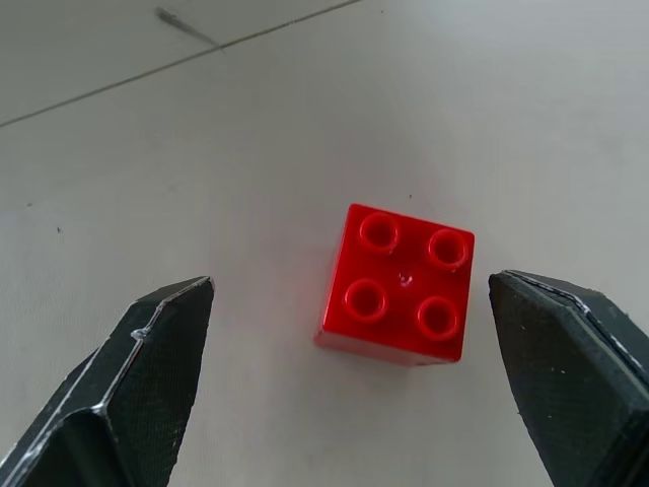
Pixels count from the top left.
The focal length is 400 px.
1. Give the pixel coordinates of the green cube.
green cube not found
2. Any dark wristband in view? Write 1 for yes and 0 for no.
0
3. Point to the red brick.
[398, 285]
